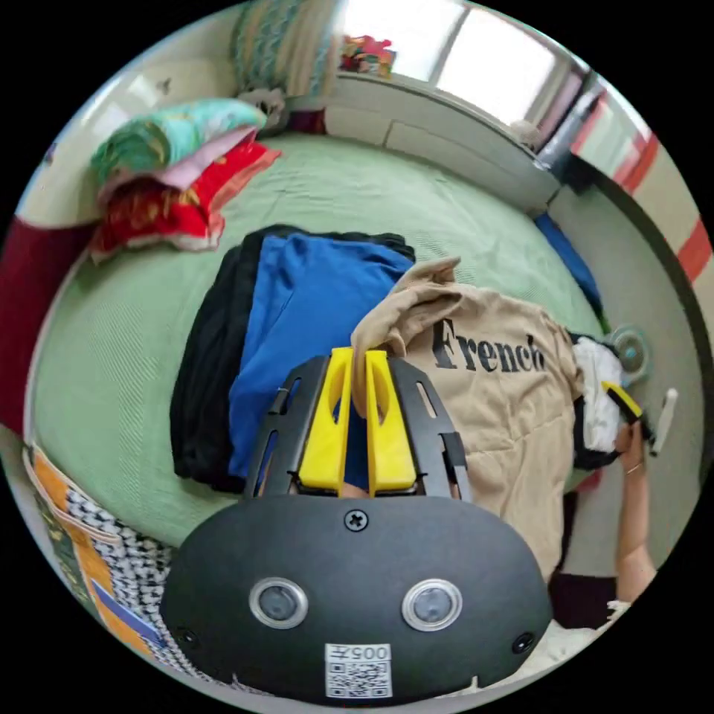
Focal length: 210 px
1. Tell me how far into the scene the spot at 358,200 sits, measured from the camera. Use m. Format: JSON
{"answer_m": 0.453}
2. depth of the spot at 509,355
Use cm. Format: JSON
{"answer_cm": 36.0}
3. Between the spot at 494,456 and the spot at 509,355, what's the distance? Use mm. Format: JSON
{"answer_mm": 204}
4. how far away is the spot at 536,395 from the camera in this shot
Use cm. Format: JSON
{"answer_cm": 34.5}
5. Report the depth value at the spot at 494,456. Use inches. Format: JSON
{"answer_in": 11.0}
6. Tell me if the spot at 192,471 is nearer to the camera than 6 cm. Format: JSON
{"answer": false}
